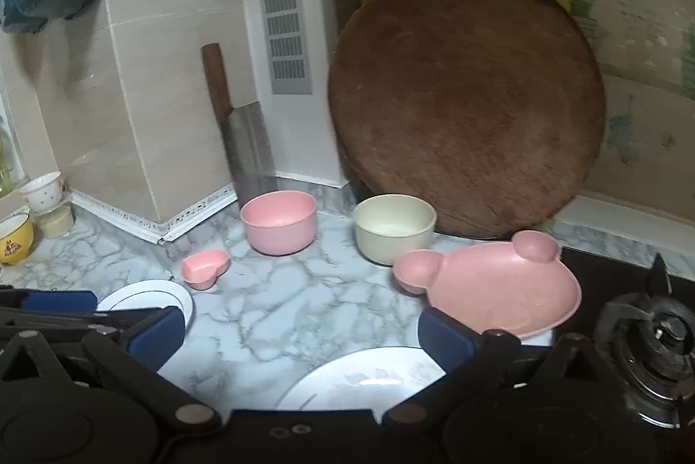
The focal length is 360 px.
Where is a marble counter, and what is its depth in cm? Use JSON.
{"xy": [287, 322], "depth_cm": 40.9}
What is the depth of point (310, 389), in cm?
29.5
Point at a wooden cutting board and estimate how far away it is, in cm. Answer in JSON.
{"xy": [466, 104], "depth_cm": 40.3}
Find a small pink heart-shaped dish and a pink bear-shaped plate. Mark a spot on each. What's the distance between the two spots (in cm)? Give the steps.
Small pink heart-shaped dish: at (205, 266), depth ≈ 51.4 cm
Pink bear-shaped plate: at (495, 283), depth ≈ 40.6 cm
Gap in the image plane ≈ 38.4 cm
Depth gap = 51.4 - 40.6 = 10.8 cm
Straight-line distance = sqrt(gap in the image plane^2 + depth gap^2) = sqrt(38.4^2 + 10.8^2) = 39.9 cm
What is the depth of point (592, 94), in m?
0.304
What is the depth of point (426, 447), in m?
0.048
